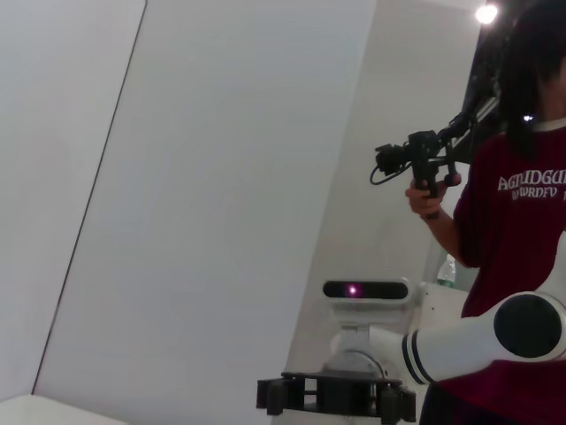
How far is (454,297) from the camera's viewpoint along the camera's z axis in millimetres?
1612

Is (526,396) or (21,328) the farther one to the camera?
(526,396)

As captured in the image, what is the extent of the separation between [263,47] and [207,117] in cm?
15.7

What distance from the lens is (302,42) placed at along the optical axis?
0.939 m

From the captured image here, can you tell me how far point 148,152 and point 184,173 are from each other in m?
0.067

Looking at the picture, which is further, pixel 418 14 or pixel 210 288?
pixel 418 14

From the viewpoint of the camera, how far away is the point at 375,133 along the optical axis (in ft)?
6.411

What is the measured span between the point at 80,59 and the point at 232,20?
0.938ft

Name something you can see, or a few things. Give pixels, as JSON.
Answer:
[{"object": "dark red shirt", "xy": [517, 221]}]

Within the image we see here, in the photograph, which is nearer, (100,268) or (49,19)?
(49,19)

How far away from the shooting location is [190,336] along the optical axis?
34.29 inches

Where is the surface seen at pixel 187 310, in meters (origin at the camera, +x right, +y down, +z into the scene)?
(-0.146, 0.154, 0.873)

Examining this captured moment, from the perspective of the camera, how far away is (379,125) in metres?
1.959

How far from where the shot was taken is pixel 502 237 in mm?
1039

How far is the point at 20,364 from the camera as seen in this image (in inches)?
31.13

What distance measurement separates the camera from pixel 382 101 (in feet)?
6.488

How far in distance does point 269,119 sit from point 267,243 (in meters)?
0.213

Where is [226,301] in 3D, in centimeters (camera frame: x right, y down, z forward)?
(-8.2, 14.1, 88.0)
